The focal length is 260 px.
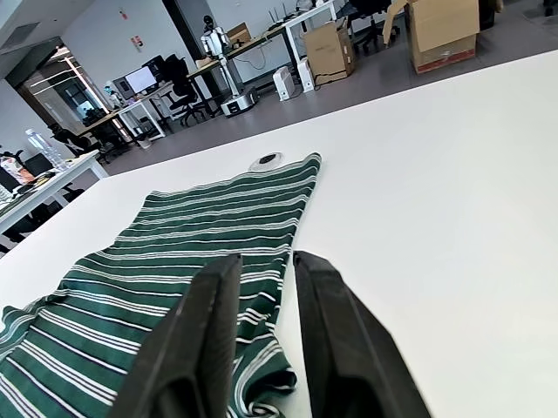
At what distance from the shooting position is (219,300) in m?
0.070

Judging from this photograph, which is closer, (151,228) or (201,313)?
(201,313)

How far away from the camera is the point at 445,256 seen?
188 mm

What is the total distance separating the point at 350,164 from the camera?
12.49 inches

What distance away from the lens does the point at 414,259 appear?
7.71 inches

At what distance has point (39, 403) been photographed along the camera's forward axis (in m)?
0.234

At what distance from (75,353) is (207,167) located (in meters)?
0.348

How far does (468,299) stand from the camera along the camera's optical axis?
0.529 ft

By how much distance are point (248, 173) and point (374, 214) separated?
22.8 centimetres

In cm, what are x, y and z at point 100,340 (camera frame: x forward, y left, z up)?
(26.2, 17.4, -11.2)

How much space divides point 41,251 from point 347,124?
66.0 cm

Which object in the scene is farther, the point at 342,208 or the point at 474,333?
the point at 342,208

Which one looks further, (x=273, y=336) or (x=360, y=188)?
(x=360, y=188)

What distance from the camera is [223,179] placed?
43.5cm

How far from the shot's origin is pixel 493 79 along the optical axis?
1.075ft

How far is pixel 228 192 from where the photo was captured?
397 mm

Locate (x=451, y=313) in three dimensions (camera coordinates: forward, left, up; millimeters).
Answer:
(160, -105, -52)

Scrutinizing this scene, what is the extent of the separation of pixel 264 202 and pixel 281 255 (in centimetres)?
10.4

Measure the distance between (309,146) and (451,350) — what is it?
312 mm

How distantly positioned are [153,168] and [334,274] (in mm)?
671

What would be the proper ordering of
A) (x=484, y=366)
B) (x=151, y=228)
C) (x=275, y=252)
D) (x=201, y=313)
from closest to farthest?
1. (x=201, y=313)
2. (x=484, y=366)
3. (x=275, y=252)
4. (x=151, y=228)

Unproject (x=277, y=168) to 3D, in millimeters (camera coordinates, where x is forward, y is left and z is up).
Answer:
(388, -1, 86)

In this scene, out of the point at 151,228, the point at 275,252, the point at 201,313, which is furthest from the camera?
the point at 151,228
